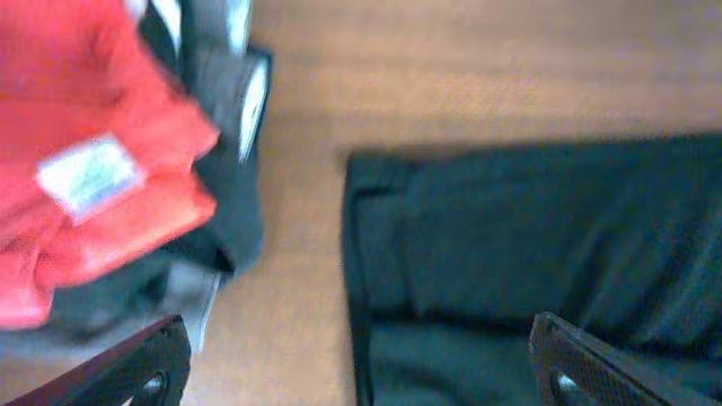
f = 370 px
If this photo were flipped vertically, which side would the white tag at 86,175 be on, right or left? left
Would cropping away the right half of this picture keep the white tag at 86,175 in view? yes
